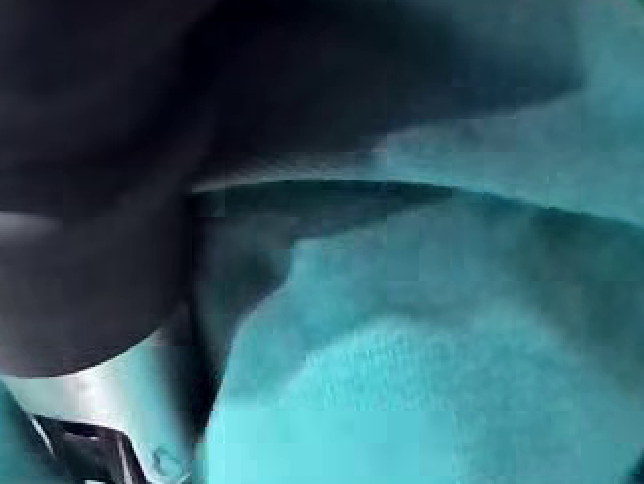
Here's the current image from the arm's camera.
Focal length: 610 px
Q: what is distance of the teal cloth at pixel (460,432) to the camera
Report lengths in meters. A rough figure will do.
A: About 0.06 meters from the camera.
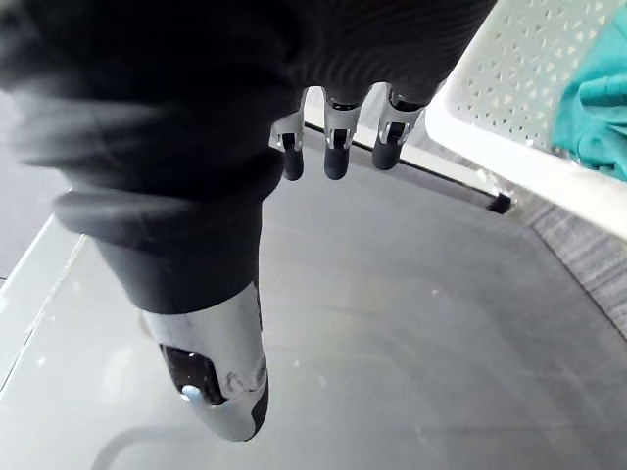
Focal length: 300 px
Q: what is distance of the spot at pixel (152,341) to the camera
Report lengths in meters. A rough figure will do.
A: About 0.23 meters from the camera.
